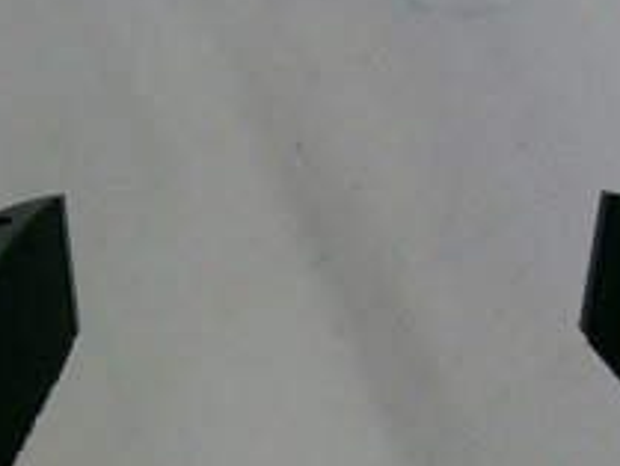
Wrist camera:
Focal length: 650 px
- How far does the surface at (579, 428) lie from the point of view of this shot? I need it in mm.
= 255
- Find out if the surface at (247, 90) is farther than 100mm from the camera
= yes
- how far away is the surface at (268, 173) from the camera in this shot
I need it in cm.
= 25.0
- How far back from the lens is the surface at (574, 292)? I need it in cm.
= 25.4
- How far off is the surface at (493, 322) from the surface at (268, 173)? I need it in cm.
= 10.3
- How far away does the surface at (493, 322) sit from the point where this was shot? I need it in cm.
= 25.4
